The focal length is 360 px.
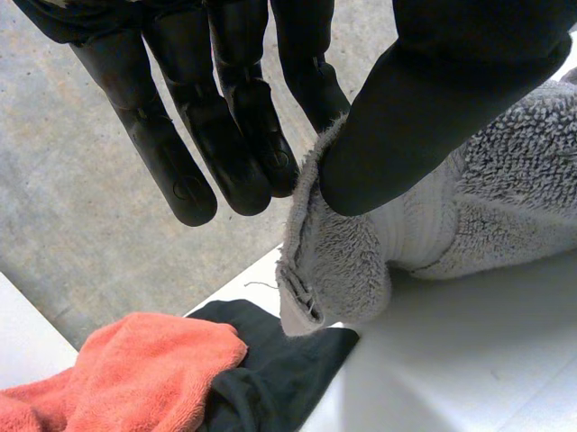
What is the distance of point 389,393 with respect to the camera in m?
0.245

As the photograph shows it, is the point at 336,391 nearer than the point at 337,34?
Yes

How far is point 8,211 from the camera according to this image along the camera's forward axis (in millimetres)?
591

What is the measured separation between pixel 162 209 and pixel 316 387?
1.544ft

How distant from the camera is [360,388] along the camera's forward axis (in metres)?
0.263

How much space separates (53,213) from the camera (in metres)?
0.609

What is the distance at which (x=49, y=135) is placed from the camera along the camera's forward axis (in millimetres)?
587

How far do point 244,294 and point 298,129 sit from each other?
334 millimetres

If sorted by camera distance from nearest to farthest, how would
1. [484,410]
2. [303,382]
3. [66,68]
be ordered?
[484,410] → [303,382] → [66,68]

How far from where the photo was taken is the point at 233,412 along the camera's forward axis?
10.85 inches

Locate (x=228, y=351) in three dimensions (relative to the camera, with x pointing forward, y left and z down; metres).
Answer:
(0.353, 0.061, 0.133)

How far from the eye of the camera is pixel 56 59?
0.569 meters

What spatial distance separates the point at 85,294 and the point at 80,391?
389 mm

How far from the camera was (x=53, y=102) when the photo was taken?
0.580m

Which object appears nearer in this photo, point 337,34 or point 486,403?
point 486,403

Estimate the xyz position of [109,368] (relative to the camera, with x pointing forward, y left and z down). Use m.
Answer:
(0.314, 0.161, 0.134)

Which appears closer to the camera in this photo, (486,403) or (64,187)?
(486,403)

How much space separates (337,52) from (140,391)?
0.658m

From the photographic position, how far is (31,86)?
56.7 centimetres

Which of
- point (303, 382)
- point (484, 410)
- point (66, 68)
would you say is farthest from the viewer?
point (66, 68)

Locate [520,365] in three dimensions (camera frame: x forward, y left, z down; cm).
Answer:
(21.1, -13.9, 8.9)

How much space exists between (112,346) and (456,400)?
0.300 meters

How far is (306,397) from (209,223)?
0.449 metres
